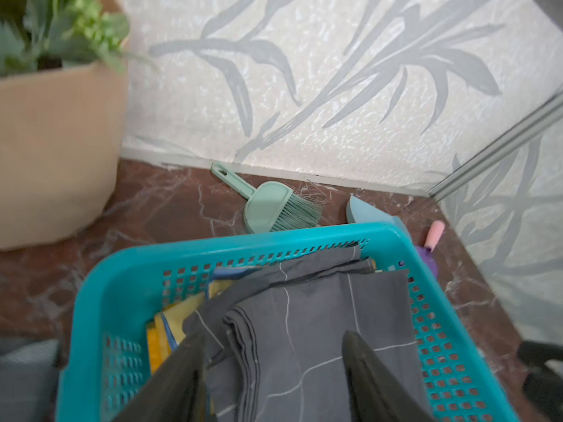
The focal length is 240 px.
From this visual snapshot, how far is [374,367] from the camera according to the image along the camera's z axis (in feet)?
0.221

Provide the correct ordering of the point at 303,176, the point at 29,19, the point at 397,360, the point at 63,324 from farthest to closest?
the point at 303,176 > the point at 397,360 > the point at 63,324 > the point at 29,19

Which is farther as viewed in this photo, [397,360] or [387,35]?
[387,35]

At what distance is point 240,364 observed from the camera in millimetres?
182

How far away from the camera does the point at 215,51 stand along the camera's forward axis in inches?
11.18

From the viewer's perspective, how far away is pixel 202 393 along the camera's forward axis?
0.072 m

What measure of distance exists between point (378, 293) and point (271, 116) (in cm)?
28.3

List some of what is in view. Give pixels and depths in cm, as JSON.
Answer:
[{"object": "green brush", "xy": [264, 208], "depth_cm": 37.7}, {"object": "pillowcase", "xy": [320, 321], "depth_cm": 24.6}]

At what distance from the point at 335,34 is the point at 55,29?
29.5 centimetres

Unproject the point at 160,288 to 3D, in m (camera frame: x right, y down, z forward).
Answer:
(-0.101, 0.061, 0.193)

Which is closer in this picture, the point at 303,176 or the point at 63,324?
the point at 63,324

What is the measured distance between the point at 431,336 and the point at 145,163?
0.442 meters

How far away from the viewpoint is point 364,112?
0.425 meters

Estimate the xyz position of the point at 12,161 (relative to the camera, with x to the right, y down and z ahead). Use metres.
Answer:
(-0.161, -0.028, 0.134)

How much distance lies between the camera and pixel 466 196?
2.186 feet

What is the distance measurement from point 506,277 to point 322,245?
596mm

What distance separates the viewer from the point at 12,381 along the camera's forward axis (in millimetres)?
168

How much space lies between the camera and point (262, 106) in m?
0.362
